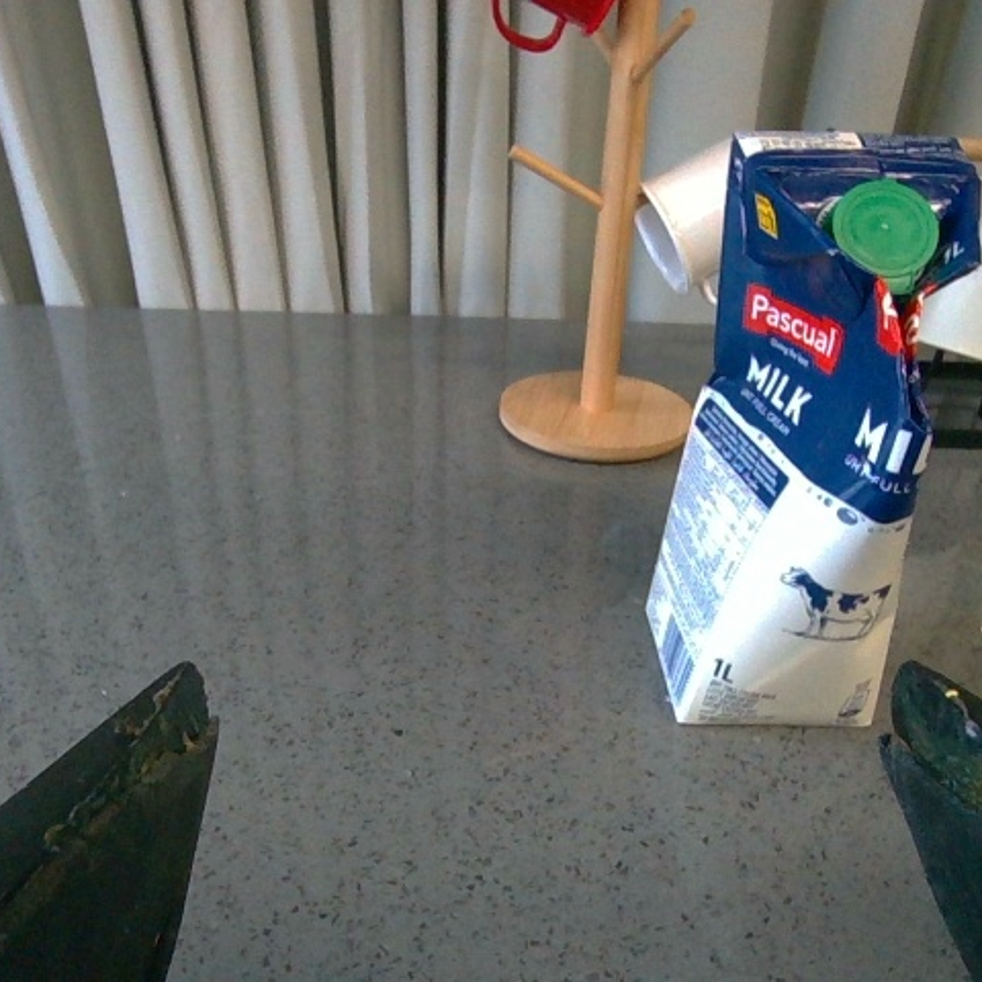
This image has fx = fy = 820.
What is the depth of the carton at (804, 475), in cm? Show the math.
Actual span: about 20.0 cm
Edge pixels: (759, 723), (867, 135)
Apparent span = sqrt((867 - 759)^2 + (723 - 135)^2) = 598 px
Depth = focal length * actual span / apparent span = 820 * 20.0 / 598 = 27.4 cm
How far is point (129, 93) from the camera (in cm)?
64.9
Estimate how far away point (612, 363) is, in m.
0.516
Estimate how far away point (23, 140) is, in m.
0.666
